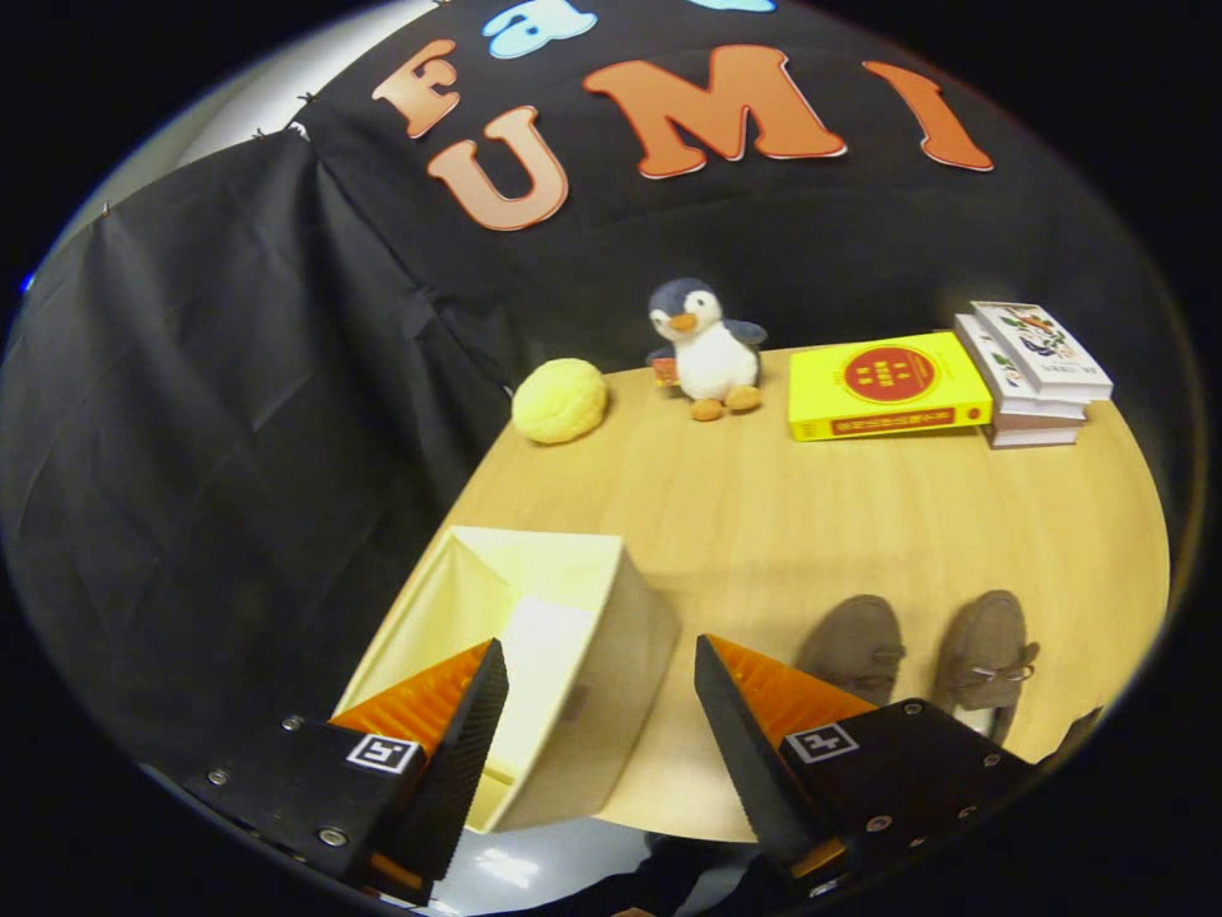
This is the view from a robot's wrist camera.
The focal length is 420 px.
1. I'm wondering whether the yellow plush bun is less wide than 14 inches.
Yes
